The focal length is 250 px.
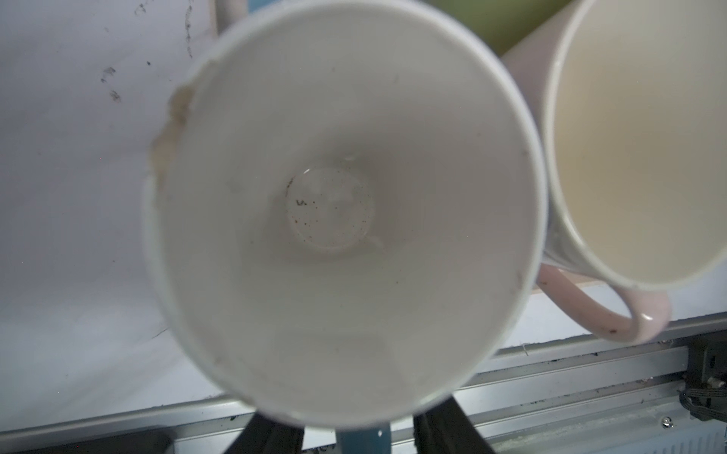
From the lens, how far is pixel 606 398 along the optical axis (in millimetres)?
212

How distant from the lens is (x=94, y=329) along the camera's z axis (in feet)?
0.443

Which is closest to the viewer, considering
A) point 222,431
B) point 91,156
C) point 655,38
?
point 655,38

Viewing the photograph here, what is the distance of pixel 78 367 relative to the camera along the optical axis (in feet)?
0.443

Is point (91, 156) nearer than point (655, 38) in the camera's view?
No

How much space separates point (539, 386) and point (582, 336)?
0.052 meters

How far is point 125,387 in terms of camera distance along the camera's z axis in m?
0.140

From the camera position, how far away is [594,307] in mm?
106

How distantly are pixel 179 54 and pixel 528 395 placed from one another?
311 mm

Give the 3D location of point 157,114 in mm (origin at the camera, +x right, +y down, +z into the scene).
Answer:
(-106, -52, 133)

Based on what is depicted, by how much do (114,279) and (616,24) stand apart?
23.2 centimetres

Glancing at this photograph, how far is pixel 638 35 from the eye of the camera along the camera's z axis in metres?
0.079

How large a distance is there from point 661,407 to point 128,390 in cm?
40.4

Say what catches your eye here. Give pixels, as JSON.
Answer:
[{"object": "blue cup", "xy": [334, 204]}]

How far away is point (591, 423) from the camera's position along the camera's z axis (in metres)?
0.209

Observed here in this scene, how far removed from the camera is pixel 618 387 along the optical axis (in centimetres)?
21.4

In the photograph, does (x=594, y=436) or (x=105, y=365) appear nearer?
(x=105, y=365)

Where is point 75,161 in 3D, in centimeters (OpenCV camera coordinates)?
(-14.3, -2.8, 12.8)
